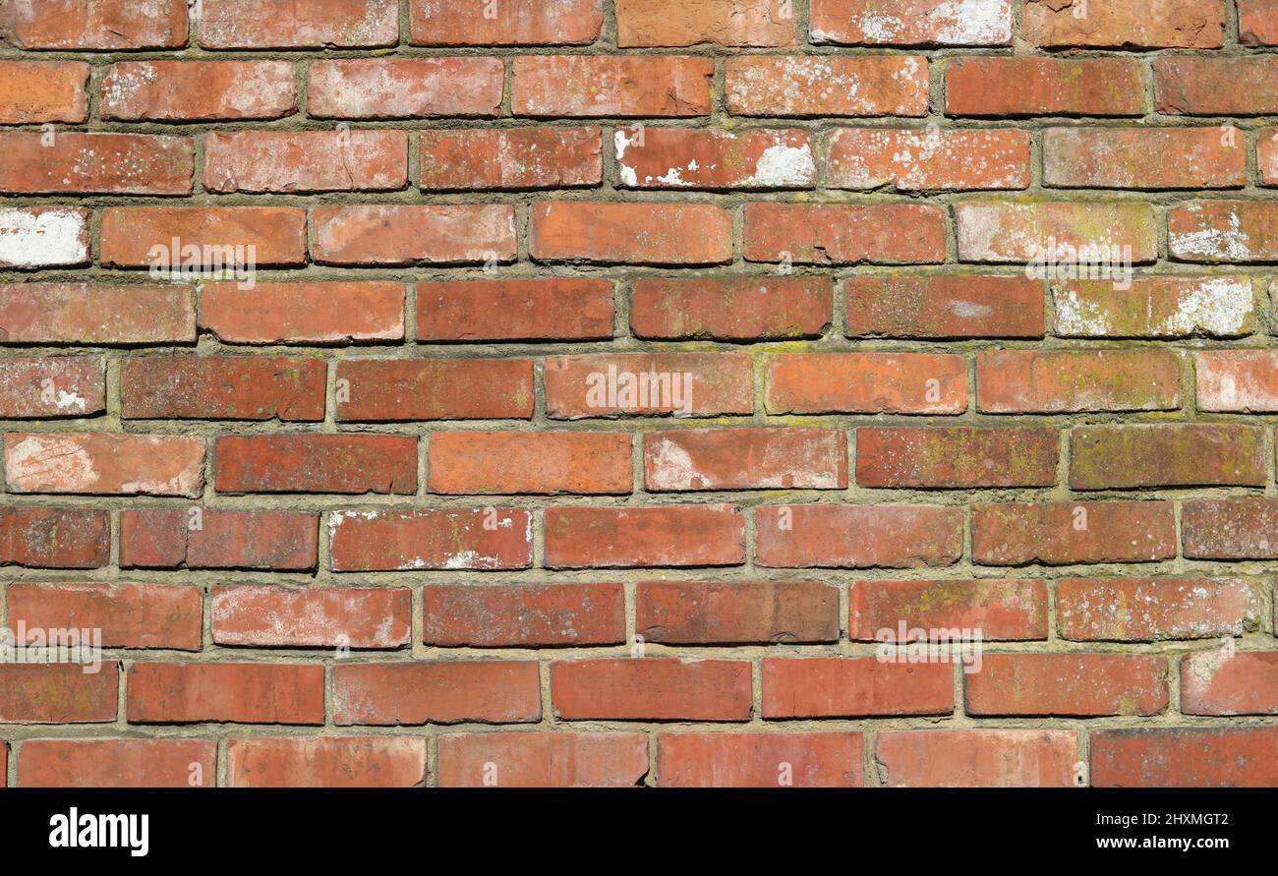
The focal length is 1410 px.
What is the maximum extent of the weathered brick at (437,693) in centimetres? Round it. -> 21
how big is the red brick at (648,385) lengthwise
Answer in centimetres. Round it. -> 21
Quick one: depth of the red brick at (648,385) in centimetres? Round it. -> 145
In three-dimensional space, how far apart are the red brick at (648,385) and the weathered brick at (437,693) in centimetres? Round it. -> 38
